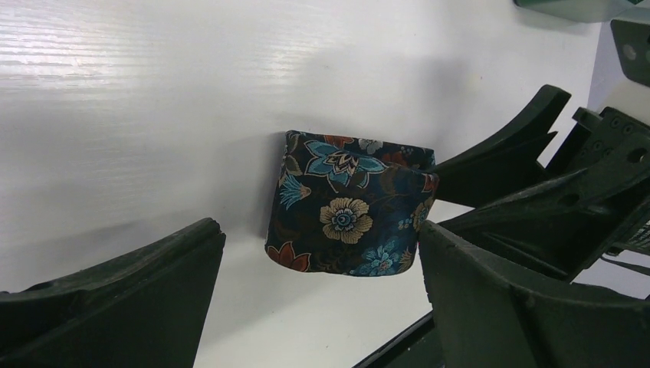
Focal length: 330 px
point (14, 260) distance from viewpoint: 5.1 inches
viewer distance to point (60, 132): 5.1 inches
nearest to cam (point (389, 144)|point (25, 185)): point (25, 185)
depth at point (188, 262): 4.5 inches
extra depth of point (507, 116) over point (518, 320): 13.1 inches
